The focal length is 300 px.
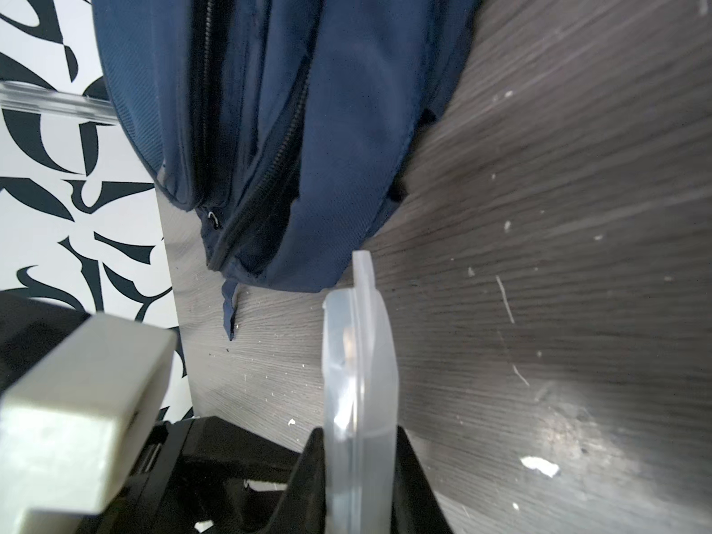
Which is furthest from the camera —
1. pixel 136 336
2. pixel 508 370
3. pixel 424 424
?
pixel 424 424

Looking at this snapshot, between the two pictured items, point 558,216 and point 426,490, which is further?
point 558,216

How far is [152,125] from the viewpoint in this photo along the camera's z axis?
0.201 meters

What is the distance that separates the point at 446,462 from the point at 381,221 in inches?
4.44

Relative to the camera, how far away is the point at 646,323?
7.8 cm

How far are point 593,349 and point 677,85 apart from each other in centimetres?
6.7

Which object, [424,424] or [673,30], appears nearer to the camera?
[673,30]

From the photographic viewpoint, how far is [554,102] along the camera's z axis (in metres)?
0.089

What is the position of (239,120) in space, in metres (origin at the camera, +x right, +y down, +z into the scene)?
(-0.056, -0.066, 0.147)

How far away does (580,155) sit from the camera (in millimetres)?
86

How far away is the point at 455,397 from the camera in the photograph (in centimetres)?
13.3

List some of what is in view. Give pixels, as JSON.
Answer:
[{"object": "packet", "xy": [356, 353]}]

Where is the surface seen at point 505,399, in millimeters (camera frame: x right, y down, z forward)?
(58, 47, 114)

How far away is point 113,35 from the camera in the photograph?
18.8 cm

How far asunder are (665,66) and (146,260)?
2.745 feet

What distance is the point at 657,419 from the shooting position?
79 millimetres

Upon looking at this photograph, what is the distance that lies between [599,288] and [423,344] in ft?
0.249

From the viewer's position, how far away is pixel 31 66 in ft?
1.845
